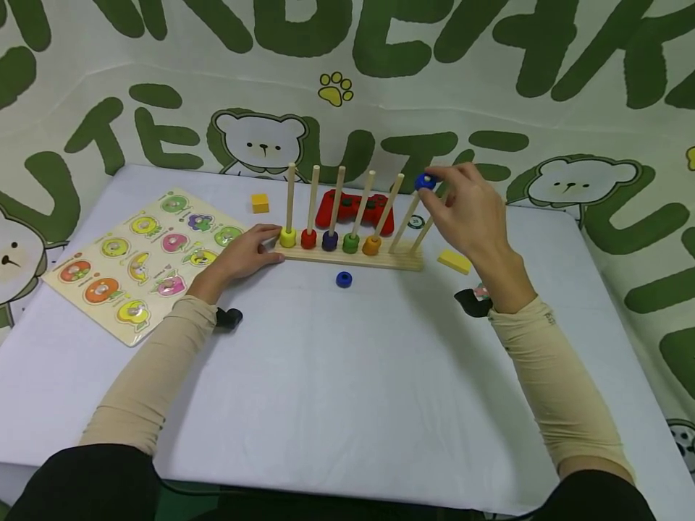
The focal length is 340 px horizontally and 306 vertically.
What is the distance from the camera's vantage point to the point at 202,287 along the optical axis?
1.513 ft

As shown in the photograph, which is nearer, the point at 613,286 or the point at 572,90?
the point at 572,90

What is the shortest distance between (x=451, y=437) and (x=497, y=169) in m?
0.54

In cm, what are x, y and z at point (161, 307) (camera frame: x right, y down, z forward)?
(-29.8, 8.3, 51.1)

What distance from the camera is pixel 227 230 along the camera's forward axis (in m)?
0.62

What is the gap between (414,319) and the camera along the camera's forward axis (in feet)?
1.92

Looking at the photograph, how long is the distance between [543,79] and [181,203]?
648 millimetres

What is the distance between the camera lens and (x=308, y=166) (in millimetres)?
700

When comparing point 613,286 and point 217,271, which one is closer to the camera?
point 217,271

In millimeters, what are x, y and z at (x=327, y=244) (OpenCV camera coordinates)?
(-37, -34, 612)

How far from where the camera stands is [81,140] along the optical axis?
52.1 centimetres

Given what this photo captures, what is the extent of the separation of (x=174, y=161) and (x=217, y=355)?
1.543 feet

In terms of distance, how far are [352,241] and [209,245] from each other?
261 mm

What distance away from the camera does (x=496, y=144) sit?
641mm

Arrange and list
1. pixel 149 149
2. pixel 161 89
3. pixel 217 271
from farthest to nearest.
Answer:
pixel 149 149 > pixel 161 89 > pixel 217 271

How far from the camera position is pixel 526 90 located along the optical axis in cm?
53.4

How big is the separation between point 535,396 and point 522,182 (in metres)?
0.49

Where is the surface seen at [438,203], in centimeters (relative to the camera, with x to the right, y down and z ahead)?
(11.1, -7.9, 42.5)

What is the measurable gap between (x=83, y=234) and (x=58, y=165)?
13.4 centimetres

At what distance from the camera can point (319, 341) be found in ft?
1.74

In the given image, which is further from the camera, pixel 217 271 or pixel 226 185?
pixel 226 185

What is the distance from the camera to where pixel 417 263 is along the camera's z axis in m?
0.64

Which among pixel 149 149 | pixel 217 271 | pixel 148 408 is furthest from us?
pixel 149 149
